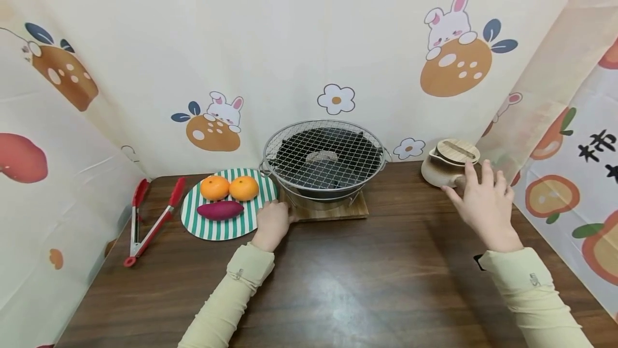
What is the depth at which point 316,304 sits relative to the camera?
43.0 cm

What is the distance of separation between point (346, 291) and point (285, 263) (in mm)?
139

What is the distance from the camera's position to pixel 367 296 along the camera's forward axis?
438mm

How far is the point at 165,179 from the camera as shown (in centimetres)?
67.7

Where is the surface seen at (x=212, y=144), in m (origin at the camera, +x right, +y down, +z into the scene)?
(-0.251, -0.086, 0.586)

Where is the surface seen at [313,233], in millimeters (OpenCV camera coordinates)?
(11, 157, 535)

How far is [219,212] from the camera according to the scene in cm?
53.5

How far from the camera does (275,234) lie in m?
0.421

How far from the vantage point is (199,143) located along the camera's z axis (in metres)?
0.582

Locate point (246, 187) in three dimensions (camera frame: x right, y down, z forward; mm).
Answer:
(-161, 39, 579)

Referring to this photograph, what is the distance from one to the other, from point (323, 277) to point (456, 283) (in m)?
0.270

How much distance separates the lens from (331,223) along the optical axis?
55.1 centimetres

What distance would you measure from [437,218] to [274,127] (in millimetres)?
484

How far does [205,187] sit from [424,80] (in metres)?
0.596

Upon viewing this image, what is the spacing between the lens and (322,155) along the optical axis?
0.486 meters

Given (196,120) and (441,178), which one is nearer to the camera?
(196,120)

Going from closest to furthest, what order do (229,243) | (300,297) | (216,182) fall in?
(300,297) → (229,243) → (216,182)

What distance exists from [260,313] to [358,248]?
0.245 meters

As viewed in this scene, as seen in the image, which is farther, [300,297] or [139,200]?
[139,200]

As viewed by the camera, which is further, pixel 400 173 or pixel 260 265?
pixel 400 173

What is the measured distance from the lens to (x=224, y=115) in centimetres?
51.1

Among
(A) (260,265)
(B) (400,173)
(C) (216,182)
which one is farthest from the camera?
(B) (400,173)

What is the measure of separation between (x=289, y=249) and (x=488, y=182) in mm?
425
